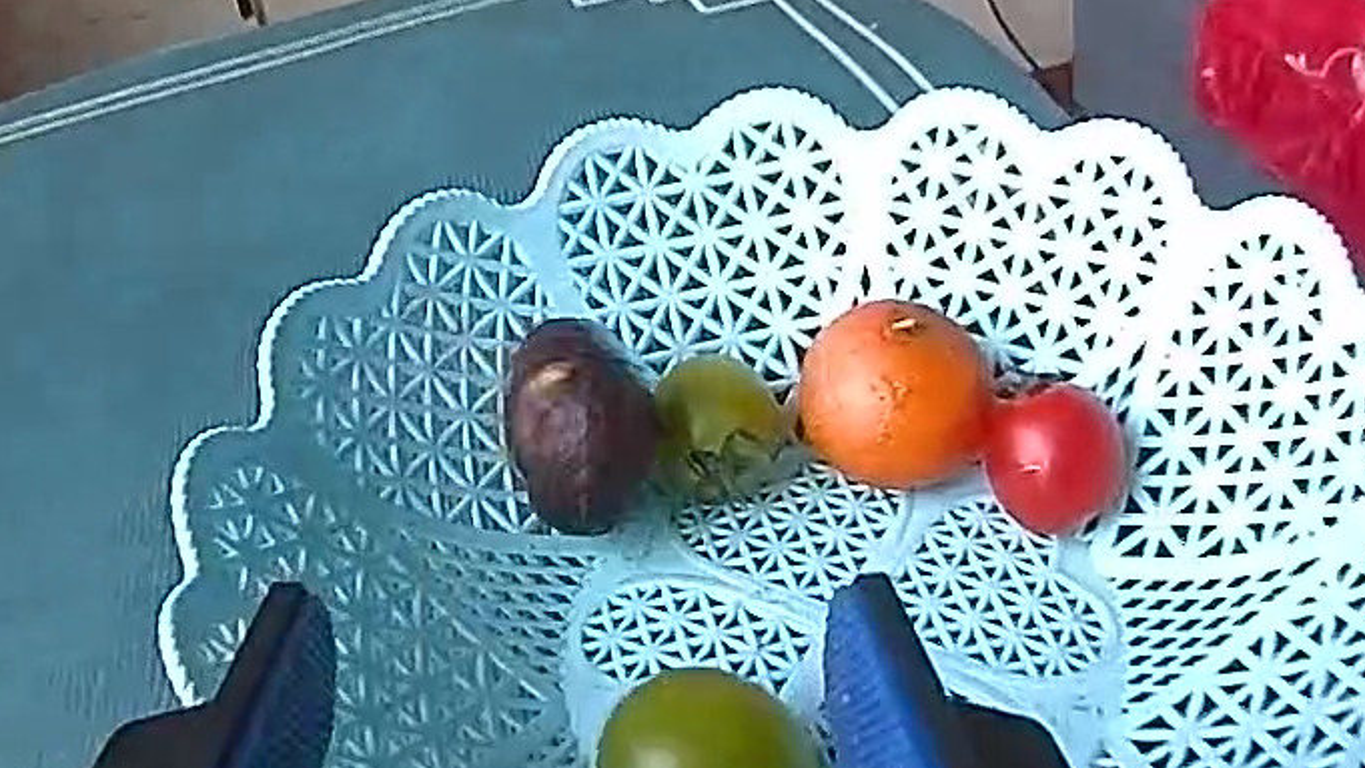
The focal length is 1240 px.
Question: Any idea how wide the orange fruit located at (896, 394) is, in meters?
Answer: approximately 0.038 m

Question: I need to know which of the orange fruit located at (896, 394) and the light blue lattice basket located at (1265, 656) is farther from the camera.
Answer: the orange fruit

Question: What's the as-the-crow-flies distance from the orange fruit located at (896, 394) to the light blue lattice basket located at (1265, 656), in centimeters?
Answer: approximately 8.6 cm

